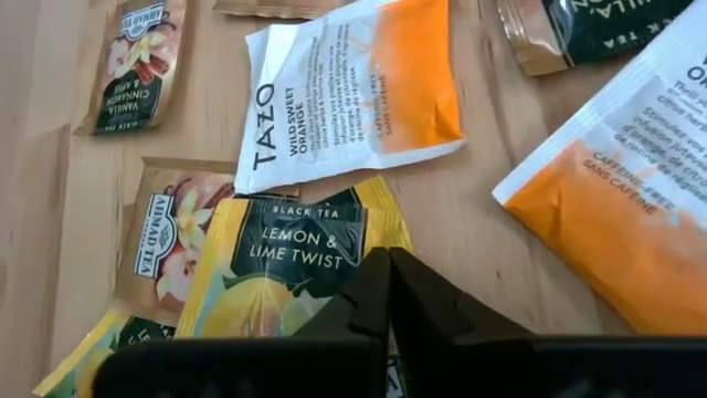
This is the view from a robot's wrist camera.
Please tell me the depth of point (373, 118) as seen from the camera. (in cm) -> about 9.5 cm
What's the camera's distance to point (228, 56)? (in cm) -> about 11.7 cm
Length of the straight line joining point (394, 189) and point (476, 135)? (in cm) -> about 2.4 cm
